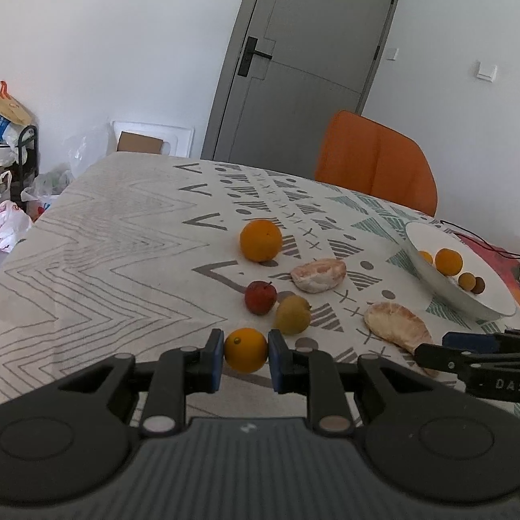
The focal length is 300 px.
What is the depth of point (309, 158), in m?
1.747
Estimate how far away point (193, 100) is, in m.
1.426
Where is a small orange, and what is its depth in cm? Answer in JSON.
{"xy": [448, 261], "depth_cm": 34.9}
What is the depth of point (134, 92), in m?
1.324
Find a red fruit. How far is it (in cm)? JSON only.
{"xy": [260, 295], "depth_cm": 21.5}
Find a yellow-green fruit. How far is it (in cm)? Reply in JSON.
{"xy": [294, 312], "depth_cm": 20.3}
